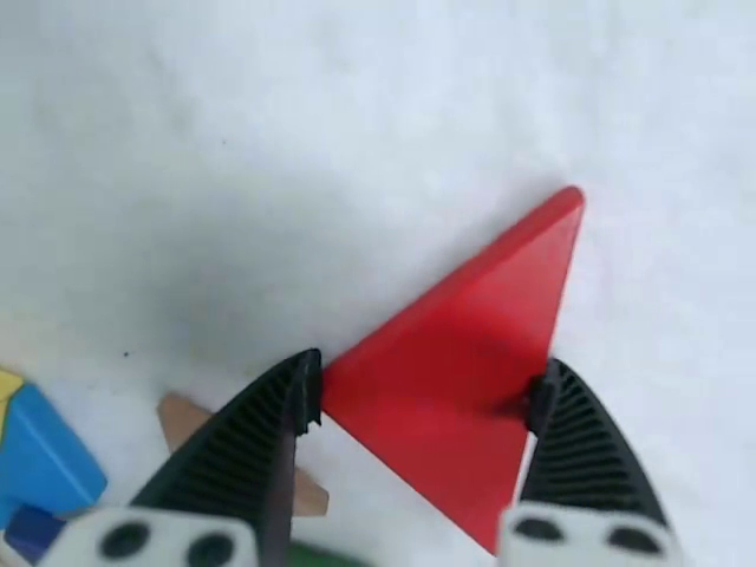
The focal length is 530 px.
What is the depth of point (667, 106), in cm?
8.7
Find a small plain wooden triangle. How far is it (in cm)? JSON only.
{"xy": [180, 414], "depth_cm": 12.4}
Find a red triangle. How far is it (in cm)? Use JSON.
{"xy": [423, 392], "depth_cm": 11.5}
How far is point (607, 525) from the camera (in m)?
0.071
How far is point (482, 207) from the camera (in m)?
0.097
